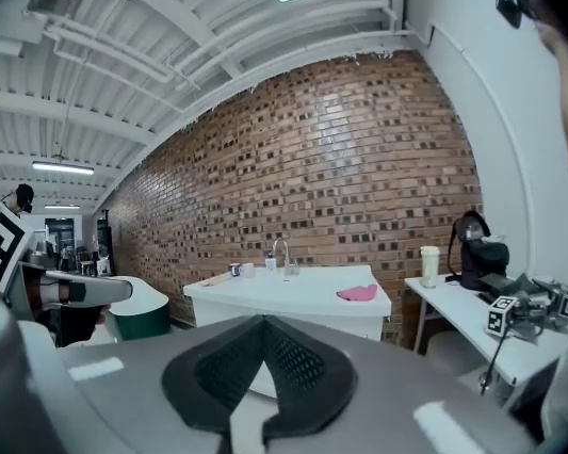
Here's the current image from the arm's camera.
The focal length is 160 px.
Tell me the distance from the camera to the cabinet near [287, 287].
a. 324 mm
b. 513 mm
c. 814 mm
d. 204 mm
c
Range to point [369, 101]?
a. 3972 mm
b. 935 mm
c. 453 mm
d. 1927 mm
b
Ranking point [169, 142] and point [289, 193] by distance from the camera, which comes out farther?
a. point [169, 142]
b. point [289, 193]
a
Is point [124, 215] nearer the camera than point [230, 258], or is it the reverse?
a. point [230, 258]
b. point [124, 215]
a
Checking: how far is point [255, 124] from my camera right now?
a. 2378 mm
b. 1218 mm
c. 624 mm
b
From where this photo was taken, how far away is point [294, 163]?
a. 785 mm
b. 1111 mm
b
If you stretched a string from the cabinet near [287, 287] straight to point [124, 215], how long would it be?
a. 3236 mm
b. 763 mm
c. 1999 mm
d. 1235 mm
a
